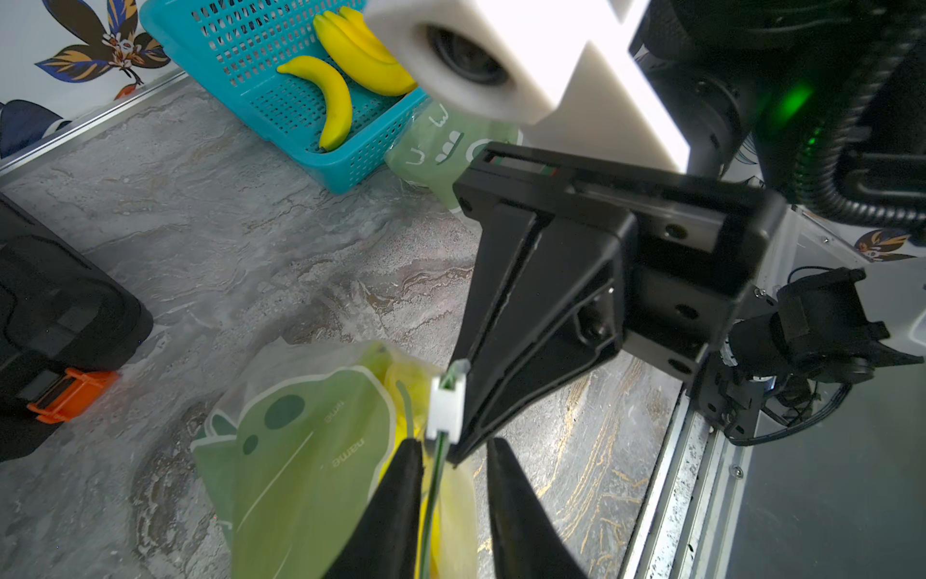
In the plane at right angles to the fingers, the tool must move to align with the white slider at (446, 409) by 0.1 in left and 0.5 in up.
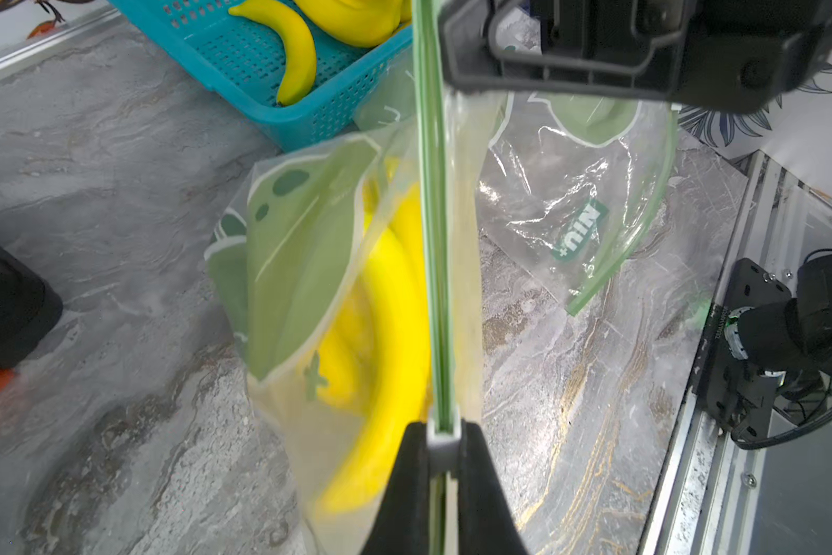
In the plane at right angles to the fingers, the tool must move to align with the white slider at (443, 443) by 0.0 in left and 0.4 in up.
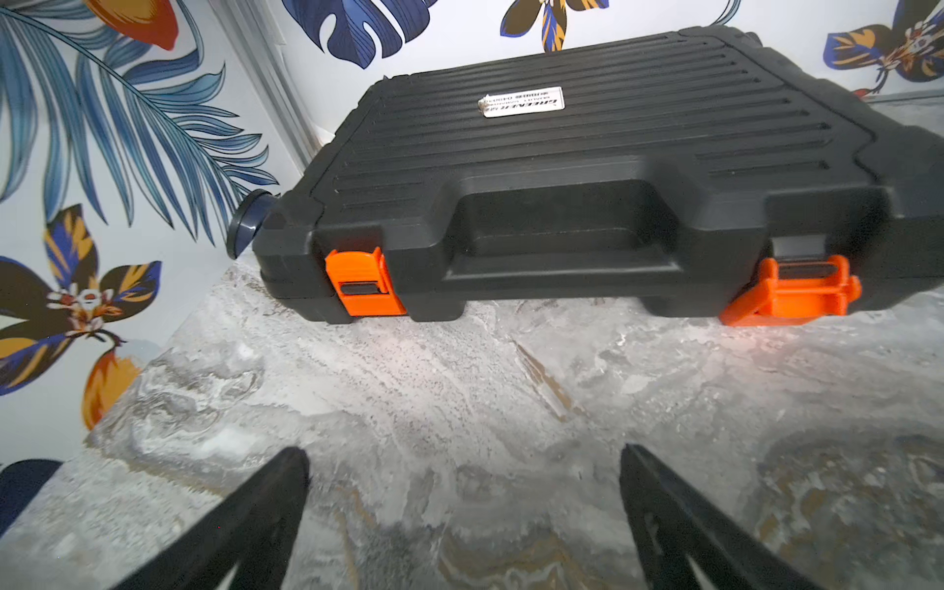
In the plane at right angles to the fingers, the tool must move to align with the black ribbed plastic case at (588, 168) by 2.7 in right and 2.2 in up.
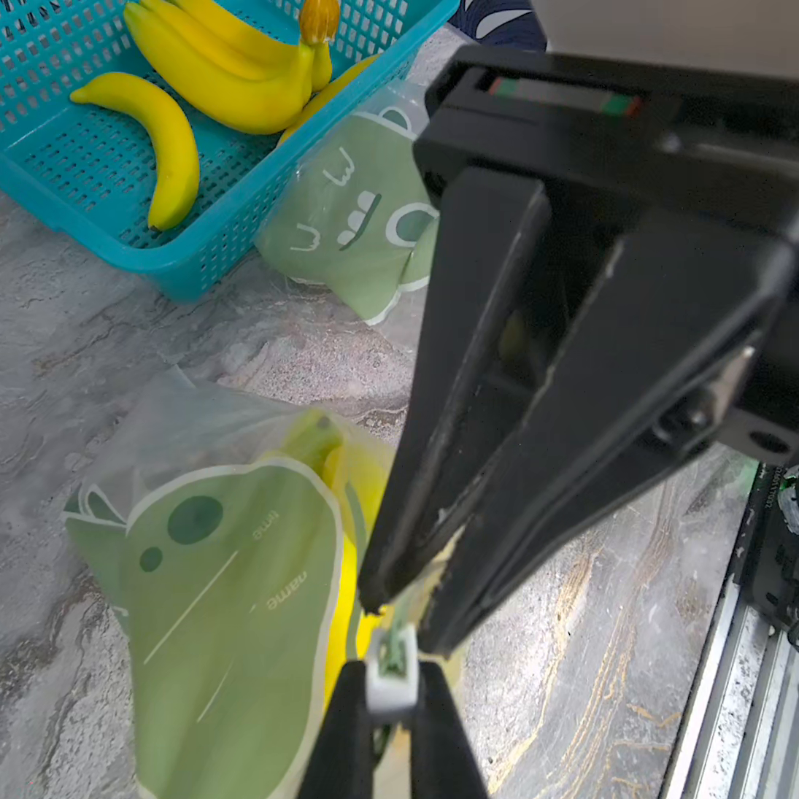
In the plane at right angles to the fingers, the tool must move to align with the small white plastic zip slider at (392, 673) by 0.0 in left and 0.4 in up.
